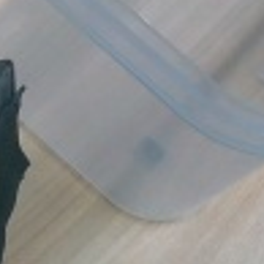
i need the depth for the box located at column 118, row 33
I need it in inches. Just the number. 5.6
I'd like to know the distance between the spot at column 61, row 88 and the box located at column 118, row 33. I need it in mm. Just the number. 58
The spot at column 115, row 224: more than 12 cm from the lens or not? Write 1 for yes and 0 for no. 1
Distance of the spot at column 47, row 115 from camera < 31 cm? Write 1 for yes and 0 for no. 1
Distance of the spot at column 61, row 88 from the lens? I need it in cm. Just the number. 19.4
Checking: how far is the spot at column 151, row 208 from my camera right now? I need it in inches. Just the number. 8.7
